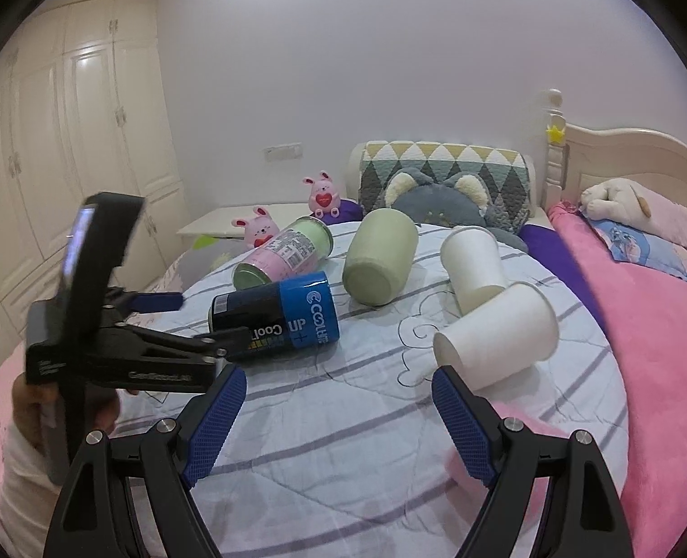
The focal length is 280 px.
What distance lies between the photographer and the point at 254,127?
1.292 metres

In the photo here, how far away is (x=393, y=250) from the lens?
0.281 meters

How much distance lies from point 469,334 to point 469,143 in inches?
42.23

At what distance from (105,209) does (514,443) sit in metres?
0.188

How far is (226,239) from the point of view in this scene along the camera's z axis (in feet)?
3.999

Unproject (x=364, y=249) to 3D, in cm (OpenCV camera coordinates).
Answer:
(2.2, -3.0, 28.0)

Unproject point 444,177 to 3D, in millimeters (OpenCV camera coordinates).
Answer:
(360, -366, 912)

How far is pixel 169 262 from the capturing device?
5.643ft

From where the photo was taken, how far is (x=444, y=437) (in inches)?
6.27

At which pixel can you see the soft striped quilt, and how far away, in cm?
(342,438), 17.0 cm

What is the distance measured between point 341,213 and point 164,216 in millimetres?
1422

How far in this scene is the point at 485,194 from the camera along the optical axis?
811mm

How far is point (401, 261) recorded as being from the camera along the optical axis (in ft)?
0.919

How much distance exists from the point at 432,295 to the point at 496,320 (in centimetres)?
12.3

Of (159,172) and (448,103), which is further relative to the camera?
(159,172)

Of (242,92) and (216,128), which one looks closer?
(242,92)

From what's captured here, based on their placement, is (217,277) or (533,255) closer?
(217,277)

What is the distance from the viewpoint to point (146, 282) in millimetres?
1554
